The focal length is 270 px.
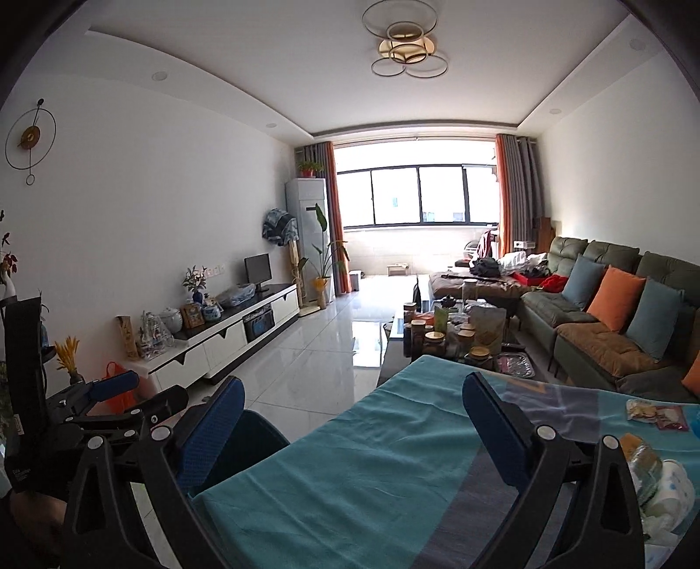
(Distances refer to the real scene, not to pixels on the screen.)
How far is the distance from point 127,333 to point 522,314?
9.779 ft

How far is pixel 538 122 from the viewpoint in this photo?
2148 millimetres

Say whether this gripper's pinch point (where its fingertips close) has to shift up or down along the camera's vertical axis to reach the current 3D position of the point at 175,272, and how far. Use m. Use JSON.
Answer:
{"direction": "up", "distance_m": 0.288}

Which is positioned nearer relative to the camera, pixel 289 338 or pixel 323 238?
pixel 289 338

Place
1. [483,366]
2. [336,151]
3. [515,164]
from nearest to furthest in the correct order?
[483,366] → [515,164] → [336,151]

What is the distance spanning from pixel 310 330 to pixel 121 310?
1.870 metres

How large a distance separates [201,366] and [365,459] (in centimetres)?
178.6

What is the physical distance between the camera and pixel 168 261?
5.647 feet

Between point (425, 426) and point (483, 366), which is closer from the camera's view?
point (425, 426)

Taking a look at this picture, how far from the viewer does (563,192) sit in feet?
7.489

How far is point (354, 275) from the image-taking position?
13.788 ft

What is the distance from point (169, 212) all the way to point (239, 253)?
1.000 metres

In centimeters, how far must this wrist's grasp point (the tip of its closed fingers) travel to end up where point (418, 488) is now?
18.6

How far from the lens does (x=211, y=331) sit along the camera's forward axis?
1.774 meters

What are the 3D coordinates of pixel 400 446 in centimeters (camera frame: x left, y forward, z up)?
(-5.6, 28.2, -16.8)

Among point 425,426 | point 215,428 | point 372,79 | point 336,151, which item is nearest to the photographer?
point 215,428

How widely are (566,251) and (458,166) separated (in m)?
3.086

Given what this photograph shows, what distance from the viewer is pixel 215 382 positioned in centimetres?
178.1

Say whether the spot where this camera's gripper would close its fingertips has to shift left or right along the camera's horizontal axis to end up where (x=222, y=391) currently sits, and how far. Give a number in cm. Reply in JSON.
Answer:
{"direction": "left", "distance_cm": 4.9}

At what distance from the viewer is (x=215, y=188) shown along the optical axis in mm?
2175

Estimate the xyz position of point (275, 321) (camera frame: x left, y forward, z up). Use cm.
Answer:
(78.2, 263.8, -17.2)

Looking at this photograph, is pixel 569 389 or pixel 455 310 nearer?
pixel 569 389

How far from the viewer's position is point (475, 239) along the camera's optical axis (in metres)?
4.580

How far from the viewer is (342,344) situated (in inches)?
95.01

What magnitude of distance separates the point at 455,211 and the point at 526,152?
197.4cm

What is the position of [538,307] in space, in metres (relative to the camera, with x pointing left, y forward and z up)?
(-1.400, 1.684, -0.022)

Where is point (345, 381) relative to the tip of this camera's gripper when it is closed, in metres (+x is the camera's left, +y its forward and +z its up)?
(0.053, 1.677, -0.501)
